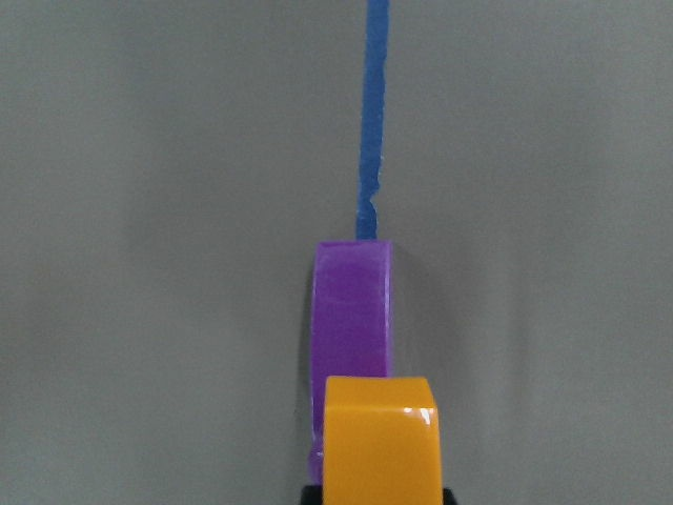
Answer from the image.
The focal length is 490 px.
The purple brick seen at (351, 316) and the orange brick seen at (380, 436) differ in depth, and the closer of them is the orange brick.
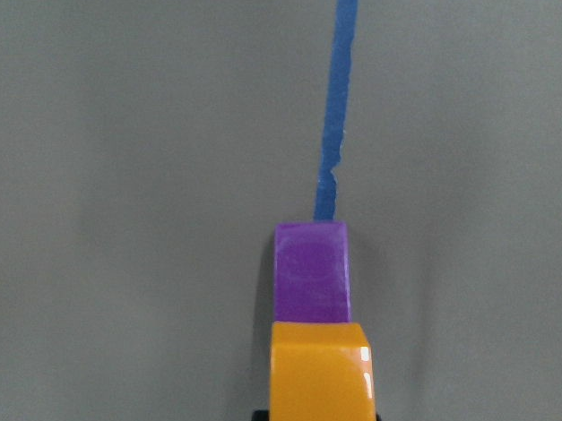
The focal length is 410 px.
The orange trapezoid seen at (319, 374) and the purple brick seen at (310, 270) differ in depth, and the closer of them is the orange trapezoid.
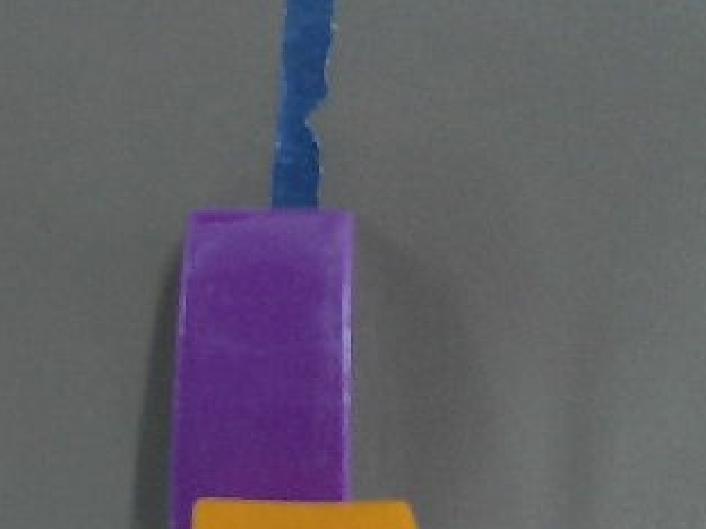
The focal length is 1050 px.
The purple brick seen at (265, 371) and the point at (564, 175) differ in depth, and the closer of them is the purple brick seen at (265, 371).
